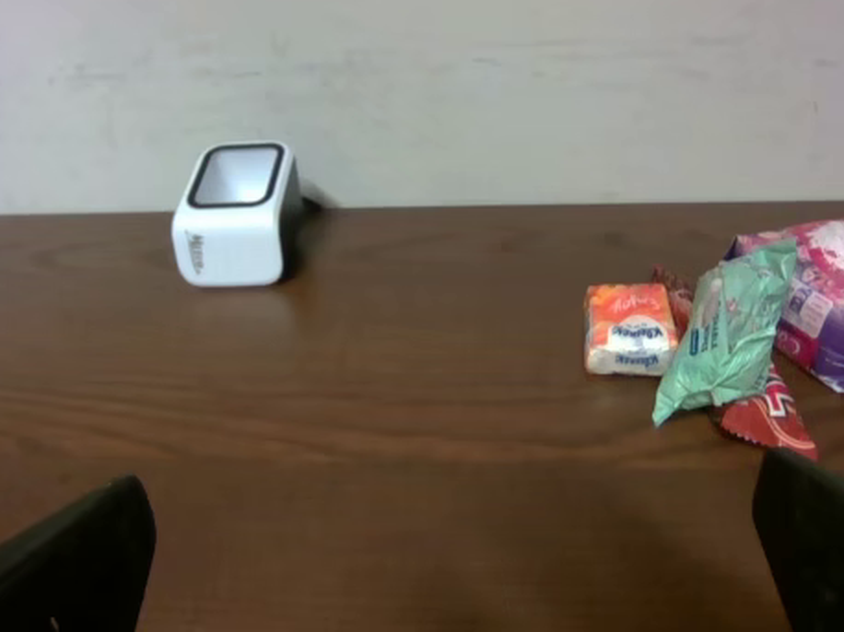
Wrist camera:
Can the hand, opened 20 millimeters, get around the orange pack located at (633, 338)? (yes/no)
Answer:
no
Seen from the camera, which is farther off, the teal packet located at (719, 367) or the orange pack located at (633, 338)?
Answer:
orange pack
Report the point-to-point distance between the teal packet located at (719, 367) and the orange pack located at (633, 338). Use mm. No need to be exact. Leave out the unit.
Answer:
60
